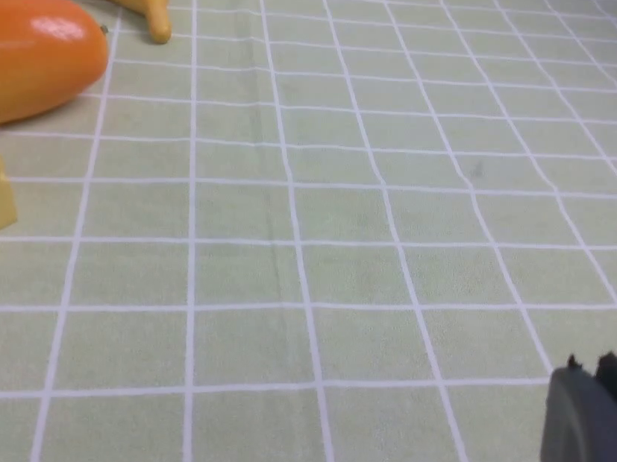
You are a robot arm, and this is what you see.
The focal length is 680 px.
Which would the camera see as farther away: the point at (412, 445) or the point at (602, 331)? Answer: the point at (602, 331)
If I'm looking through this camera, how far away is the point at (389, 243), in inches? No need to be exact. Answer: about 13 inches
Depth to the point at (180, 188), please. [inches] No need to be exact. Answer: about 13 inches
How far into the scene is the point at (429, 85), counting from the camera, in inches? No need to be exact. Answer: about 17 inches
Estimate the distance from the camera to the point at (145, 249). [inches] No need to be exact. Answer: about 12 inches
